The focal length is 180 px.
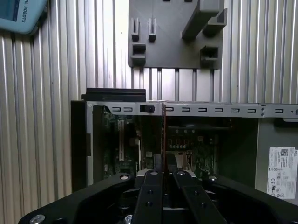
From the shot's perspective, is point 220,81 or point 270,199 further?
point 220,81

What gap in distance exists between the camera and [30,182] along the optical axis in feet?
1.381

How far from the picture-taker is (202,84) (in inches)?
15.99

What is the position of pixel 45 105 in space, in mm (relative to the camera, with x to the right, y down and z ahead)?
(-229, -19, 405)

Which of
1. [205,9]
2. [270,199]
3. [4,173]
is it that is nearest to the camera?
[270,199]

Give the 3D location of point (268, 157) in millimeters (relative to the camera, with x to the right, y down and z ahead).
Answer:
(174, 63, 266)

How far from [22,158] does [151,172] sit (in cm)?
41.7

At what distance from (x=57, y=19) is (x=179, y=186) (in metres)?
0.437

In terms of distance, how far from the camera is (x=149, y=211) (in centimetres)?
7.6

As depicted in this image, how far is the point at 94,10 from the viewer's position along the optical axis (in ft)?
1.289

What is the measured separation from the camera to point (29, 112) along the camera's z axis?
407mm

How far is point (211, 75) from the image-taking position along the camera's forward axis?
40.5 cm

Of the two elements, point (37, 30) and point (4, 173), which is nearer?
point (37, 30)

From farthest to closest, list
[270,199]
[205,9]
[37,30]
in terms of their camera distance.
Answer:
[37,30] → [205,9] → [270,199]

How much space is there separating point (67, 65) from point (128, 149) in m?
0.227

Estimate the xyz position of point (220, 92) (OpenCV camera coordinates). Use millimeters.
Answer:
(158, -48, 407)

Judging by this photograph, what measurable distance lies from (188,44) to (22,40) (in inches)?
14.16

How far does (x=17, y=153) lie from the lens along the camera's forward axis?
41.5 centimetres

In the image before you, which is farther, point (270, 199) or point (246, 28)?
point (246, 28)

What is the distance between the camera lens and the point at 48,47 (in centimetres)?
39.5

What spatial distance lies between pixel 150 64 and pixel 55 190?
0.359 m

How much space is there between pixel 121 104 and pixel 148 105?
0.036m

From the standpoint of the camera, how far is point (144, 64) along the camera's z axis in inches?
15.47
